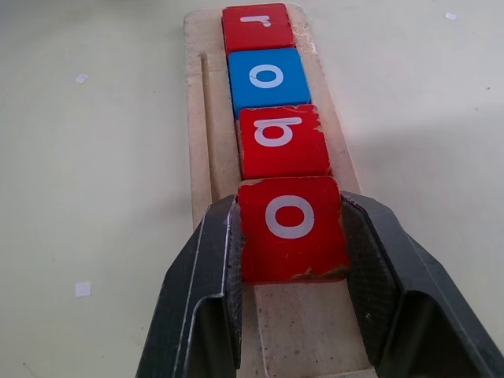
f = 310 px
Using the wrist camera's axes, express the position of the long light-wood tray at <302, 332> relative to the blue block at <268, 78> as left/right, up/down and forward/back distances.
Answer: 0.3 in to the right, 3.4 in down and 1.5 in back
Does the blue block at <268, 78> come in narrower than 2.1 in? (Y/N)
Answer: Y
